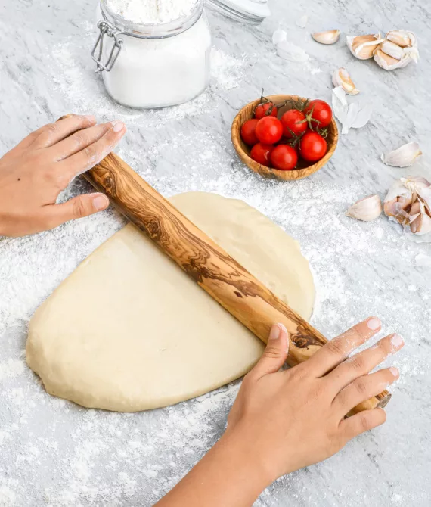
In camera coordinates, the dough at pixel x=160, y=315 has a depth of 29.0 inches.
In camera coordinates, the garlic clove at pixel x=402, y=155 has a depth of 33.0 inches.
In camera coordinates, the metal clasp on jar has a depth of 31.6 inches.
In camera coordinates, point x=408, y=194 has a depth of 31.6 inches.
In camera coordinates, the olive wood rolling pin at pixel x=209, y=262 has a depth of 29.0 inches.
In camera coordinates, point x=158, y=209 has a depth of 29.9 inches.
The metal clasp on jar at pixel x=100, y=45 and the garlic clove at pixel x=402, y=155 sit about 12.9 inches from each other.
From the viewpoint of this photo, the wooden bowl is 31.6 inches away.
